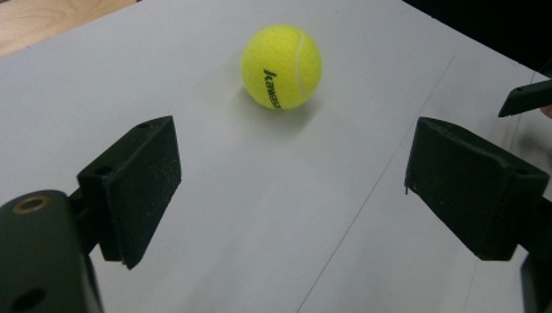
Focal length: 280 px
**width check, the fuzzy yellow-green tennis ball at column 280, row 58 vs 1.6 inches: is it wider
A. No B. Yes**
B.

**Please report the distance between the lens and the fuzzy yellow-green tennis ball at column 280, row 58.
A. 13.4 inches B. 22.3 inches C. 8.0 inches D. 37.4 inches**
C.

